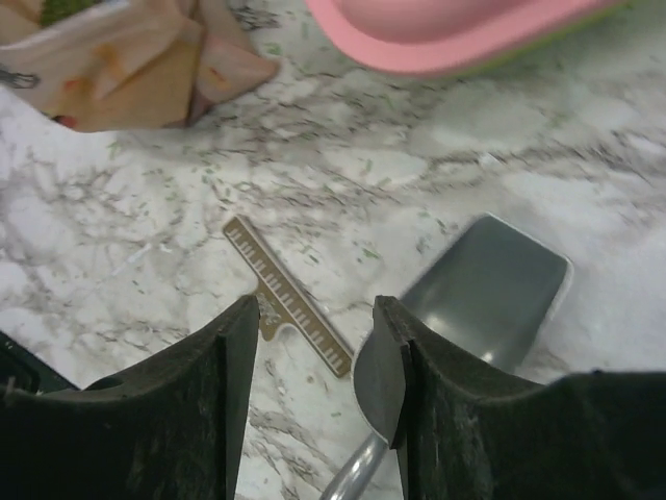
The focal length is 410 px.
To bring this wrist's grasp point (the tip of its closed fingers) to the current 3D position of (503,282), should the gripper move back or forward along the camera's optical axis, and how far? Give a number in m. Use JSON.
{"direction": "forward", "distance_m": 0.067}

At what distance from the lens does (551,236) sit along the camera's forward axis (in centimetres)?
23.3

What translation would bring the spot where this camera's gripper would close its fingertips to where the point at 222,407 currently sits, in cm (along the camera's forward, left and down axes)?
(-5.3, 2.0, 1.8)

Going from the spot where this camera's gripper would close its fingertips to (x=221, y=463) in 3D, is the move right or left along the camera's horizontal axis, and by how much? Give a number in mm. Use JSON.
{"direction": "left", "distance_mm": 20}

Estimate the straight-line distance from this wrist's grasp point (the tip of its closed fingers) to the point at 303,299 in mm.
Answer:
148

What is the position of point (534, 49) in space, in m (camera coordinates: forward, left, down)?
(0.236, -0.116, -0.118)

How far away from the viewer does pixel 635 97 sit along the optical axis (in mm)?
215

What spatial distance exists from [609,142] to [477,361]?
19.8 cm

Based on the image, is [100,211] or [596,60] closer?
[596,60]

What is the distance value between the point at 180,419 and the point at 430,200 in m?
0.22

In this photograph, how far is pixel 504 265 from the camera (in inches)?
8.48

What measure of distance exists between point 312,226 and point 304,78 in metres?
0.11

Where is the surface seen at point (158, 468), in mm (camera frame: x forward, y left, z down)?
(64, 28, 34)

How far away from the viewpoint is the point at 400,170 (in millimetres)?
271

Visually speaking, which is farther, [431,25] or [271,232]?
[271,232]

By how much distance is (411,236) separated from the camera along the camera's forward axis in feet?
0.88

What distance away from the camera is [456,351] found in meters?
0.09

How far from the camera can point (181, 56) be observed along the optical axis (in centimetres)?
27.9

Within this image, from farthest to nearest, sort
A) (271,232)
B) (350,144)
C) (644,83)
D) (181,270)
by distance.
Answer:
(181,270), (271,232), (350,144), (644,83)

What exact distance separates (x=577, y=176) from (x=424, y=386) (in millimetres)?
201

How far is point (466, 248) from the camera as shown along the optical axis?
0.23m

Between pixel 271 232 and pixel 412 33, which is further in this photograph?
pixel 271 232

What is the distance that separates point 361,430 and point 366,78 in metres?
0.24

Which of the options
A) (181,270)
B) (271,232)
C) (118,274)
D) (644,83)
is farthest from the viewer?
(118,274)

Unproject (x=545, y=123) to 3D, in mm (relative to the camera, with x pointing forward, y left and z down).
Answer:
(234, -121, -74)

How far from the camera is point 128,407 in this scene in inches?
2.06

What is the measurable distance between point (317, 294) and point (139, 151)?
0.736ft
